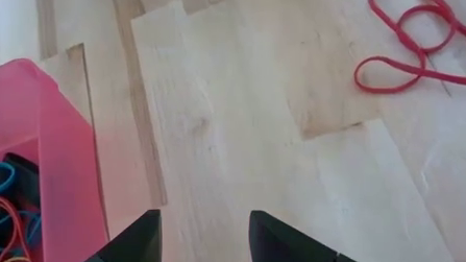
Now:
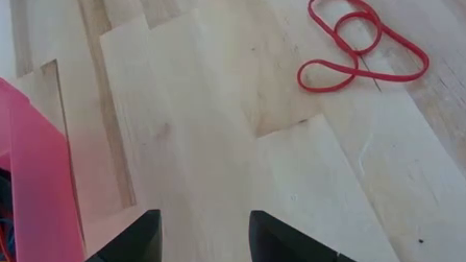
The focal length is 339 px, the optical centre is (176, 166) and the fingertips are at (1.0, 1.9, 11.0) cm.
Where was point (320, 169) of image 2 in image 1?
[377, 179]
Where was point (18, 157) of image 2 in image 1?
[46, 147]
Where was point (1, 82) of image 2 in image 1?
[29, 65]
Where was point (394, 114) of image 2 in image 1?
[465, 122]
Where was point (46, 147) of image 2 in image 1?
[72, 136]
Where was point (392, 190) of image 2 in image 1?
[461, 208]
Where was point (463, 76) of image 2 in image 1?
out of view
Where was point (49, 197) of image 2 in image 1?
[76, 192]
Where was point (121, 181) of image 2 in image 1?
[151, 177]
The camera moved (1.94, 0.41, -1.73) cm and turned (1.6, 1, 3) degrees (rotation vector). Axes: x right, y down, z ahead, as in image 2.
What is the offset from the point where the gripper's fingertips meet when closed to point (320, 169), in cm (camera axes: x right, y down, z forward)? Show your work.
Match in image 1: (377, 179)
Lens distortion: small
With the camera's turn undone = (377, 179) rotated by (-1.6, -1, -3) degrees = (370, 178)
Shift in x = 370 - 320 = 50 px
Pixels from centre = 370 - 176 = 194 px
Depth = (focal length × move right - pixels from centre × move ahead) / shift = (339 × 1.94 - 194 × (-1.73)) / 50 = (657.66 - (-335.62)) / 50 = 993.28 / 50 = 19.9 cm
Right of the camera = (x - centre x) × depth / focal length = (320 - 176) × 19.9 / 339 = 8.5 cm
Down from the camera = (y - centre y) × depth / focal length = (169 - 166) × 19.9 / 339 = 0.2 cm
From the fingertips = (right, down, depth) - fingertips = (8.5, 0.2, 19.9) - (1.0, 1.9, 11.0) = (7.5, -1.7, 8.9) cm
Between the fingers? no
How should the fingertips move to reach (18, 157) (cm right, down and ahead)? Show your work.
Match in image 1: (46, 147)
Lens distortion: small
With the camera's turn undone = (46, 147) rotated by (-1.6, -1, -3) degrees = (39, 163)
Shift in x = 39 - 18 = 21 px
Pixels from centre = 39 - 176 = -137 px
Depth = (focal length × move right - pixels from centre × move ahead) / shift = (339 × 1.94 - (-137) × (-1.73)) / 21 = (657.66 - 237.01) / 21 = 420.65 / 21 = 20.0 cm
Right of the camera = (x - centre x) × depth / focal length = (18 - 176) × 20.0 / 339 = -9.3 cm
Down from the camera = (y - centre y) × depth / focal length = (157 - 166) × 20.0 / 339 = -0.5 cm
From the fingertips = (right, down, depth) - fingertips = (-9.3, -0.5, 20.0) - (1.0, 1.9, 11.0) = (-10.3, -2.4, 9.0) cm
Between the fingers? no
